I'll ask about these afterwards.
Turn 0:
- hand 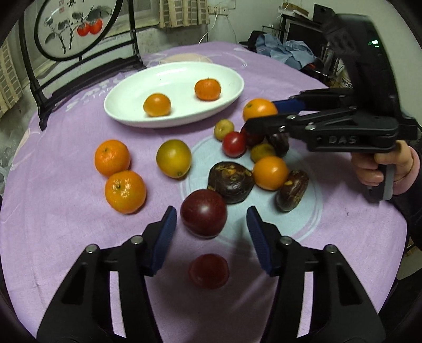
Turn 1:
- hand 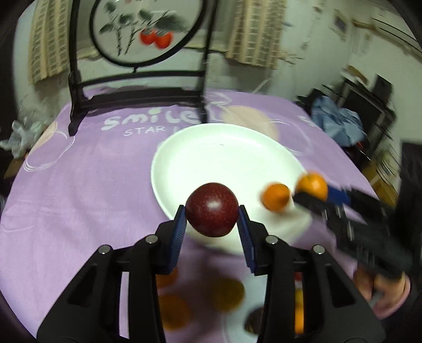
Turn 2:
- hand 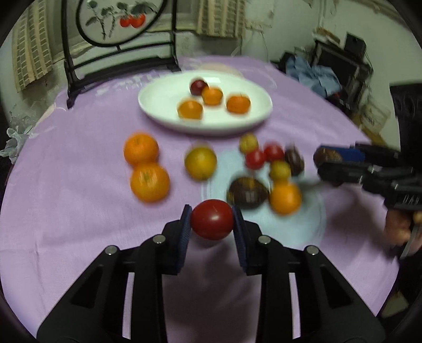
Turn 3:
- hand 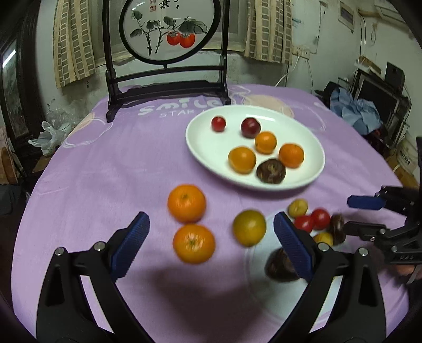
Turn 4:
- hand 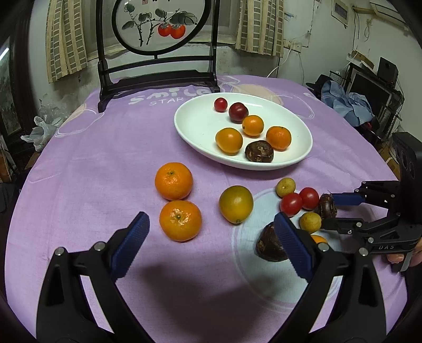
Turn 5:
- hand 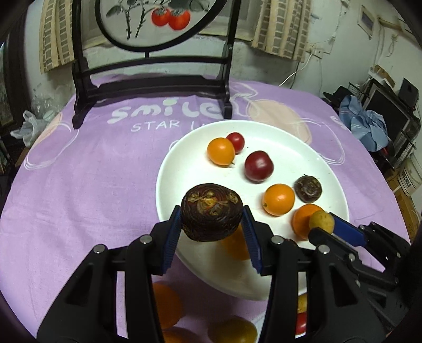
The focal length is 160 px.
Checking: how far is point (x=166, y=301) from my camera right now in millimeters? 92
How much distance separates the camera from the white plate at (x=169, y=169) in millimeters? 183
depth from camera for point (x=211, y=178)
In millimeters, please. 211
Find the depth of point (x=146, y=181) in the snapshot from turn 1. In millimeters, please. 233
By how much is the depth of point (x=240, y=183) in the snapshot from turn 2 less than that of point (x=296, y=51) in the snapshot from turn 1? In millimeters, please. 707
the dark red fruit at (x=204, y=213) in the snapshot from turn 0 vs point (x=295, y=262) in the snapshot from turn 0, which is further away dark red fruit at (x=204, y=213) in the snapshot from turn 0
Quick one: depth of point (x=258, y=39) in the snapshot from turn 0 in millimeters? 878
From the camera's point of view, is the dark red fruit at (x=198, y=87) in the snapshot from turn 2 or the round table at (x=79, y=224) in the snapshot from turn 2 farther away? dark red fruit
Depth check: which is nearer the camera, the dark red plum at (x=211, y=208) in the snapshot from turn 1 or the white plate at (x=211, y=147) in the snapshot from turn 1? dark red plum
